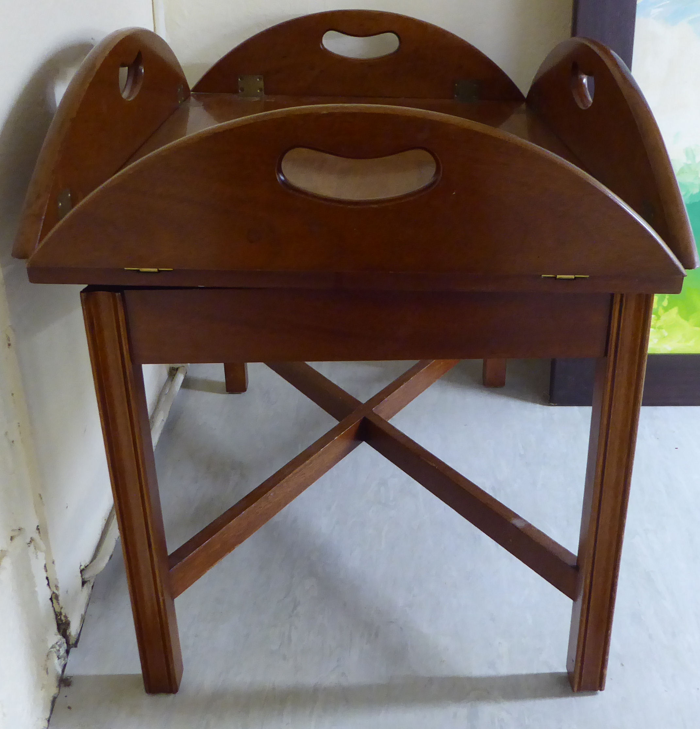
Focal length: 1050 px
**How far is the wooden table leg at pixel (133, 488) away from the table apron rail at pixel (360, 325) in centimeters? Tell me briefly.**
Roughly 28 cm.

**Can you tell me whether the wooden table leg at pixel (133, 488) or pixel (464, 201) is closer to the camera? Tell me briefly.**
Pixel (464, 201), I think.

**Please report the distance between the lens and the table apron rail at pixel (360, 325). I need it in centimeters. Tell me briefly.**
Maybe 94 cm.

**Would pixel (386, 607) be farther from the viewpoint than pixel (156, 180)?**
yes

